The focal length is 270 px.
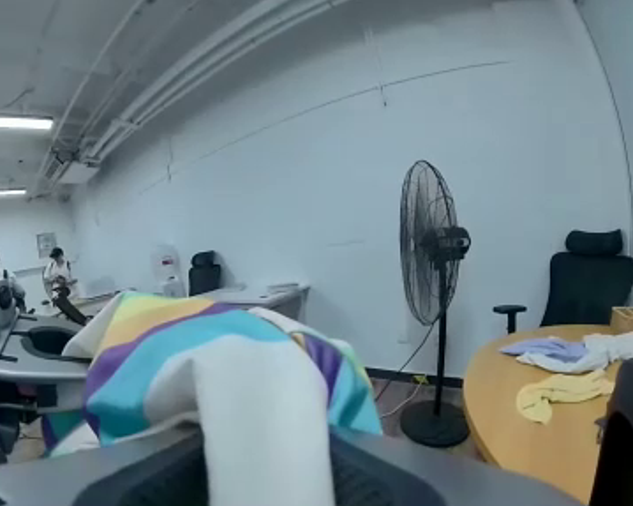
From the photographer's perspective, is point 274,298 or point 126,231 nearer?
point 274,298

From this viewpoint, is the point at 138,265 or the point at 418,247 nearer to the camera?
the point at 418,247

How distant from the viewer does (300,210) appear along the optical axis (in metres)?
2.127

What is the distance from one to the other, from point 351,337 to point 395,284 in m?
0.547

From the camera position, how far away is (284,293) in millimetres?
1870

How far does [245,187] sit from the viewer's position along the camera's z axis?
233.7 cm

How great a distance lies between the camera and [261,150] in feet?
7.316

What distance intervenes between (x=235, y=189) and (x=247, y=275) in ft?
2.707

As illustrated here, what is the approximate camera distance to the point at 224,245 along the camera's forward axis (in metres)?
2.510

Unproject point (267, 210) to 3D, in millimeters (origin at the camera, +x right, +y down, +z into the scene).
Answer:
(-419, -371, 2267)

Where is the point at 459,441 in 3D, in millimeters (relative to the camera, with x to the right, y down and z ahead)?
(782, 939, 1128)

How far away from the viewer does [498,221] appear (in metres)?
1.529

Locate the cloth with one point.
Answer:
(237,418)

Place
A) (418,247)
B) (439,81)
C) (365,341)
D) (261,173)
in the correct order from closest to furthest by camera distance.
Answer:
1. (418,247)
2. (439,81)
3. (365,341)
4. (261,173)

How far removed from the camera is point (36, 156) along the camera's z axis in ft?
9.500

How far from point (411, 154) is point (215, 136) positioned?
5.959 ft

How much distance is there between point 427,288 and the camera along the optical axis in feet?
4.410

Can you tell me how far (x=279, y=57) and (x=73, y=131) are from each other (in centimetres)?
333.5
